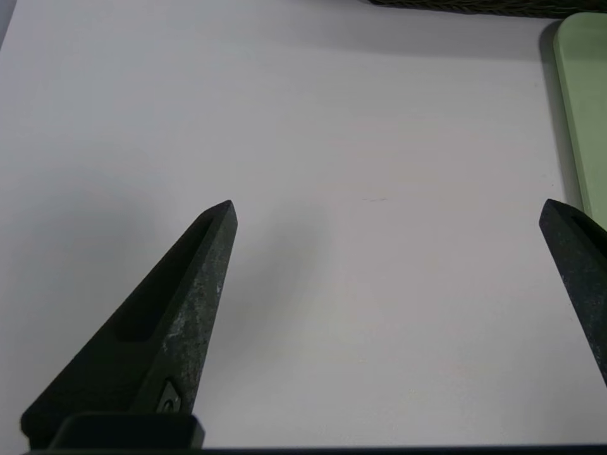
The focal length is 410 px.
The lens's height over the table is twenty-seven centimetres.
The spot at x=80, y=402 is twenty centimetres above the table.
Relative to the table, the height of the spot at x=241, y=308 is zero centimetres.
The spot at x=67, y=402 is twenty centimetres above the table.
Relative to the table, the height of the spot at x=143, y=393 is nineteen centimetres.
